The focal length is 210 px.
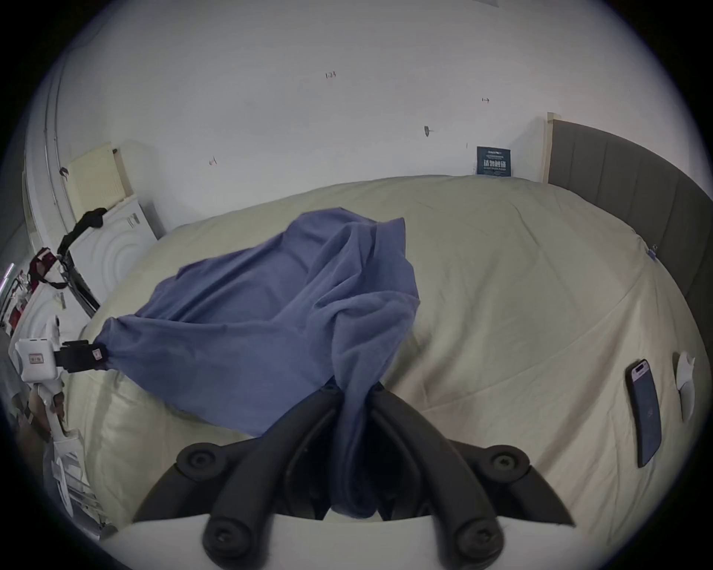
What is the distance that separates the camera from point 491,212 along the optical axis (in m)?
0.403

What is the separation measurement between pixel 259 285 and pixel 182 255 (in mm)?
507

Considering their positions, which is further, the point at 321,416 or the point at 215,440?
the point at 215,440

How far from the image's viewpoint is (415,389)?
174mm

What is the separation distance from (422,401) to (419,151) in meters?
0.881

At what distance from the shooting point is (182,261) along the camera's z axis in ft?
1.639

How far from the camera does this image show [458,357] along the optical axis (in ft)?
0.618

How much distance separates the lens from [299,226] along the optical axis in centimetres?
34.9

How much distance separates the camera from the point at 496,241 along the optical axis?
31.7 centimetres

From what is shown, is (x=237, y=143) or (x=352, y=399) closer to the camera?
(x=352, y=399)

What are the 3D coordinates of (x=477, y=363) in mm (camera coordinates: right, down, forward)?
(120, 78, 178)

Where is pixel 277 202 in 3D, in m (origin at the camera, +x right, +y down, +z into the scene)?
(-0.309, -0.323, 0.743)

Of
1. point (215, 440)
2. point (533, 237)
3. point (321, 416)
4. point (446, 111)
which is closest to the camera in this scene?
point (321, 416)

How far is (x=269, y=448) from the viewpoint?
49mm

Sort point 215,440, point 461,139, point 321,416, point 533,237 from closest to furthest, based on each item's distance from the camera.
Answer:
point 321,416 → point 215,440 → point 533,237 → point 461,139

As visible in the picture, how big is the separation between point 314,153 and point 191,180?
0.708 meters

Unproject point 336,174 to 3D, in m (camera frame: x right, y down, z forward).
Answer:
(-0.085, -0.469, 0.814)

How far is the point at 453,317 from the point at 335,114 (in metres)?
0.845

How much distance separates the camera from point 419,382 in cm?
17.9

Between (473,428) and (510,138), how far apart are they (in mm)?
1071

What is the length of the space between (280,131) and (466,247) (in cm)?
85.0

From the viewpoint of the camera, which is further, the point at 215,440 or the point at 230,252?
the point at 230,252

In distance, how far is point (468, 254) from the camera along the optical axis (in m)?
0.303
